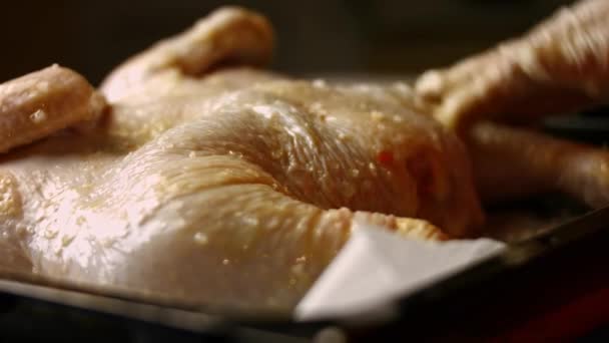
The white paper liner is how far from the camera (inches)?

20 in

